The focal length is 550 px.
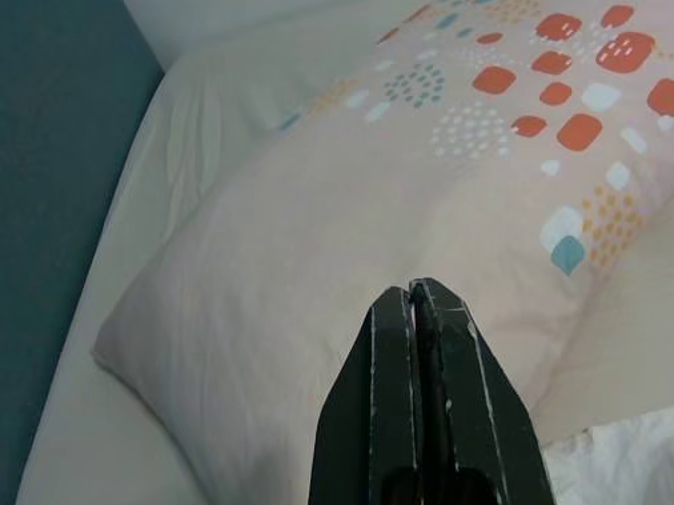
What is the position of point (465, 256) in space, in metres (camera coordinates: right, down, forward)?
(0.079, 0.003, 0.331)

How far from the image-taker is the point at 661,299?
395mm

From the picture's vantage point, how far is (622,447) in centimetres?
34.6

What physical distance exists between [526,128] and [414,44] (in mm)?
168

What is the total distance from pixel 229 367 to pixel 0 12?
17.96 inches

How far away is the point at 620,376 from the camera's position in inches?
14.64

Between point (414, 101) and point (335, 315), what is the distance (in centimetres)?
19.0

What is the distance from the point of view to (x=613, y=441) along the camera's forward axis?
1.146 feet

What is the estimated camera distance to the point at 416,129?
401 mm

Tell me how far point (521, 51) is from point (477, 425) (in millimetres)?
411

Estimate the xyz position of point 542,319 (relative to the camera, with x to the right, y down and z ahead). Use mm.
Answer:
(126, 41, 328)

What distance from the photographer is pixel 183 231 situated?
18.12 inches

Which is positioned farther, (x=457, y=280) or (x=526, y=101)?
(x=526, y=101)

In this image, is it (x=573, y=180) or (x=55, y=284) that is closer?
(x=573, y=180)

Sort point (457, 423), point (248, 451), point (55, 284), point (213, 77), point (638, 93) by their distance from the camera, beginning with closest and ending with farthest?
point (457, 423)
point (248, 451)
point (638, 93)
point (55, 284)
point (213, 77)

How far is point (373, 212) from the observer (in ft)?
1.21

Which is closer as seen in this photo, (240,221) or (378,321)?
(378,321)

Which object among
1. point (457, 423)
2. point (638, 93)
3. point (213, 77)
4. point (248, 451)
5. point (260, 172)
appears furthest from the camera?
point (213, 77)

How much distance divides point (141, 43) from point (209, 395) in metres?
0.66

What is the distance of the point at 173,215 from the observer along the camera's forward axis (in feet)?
2.13

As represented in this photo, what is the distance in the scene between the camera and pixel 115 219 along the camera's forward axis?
670 millimetres

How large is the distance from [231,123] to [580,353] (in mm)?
536

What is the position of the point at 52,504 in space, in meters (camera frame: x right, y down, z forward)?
(-0.234, 0.208, 0.470)
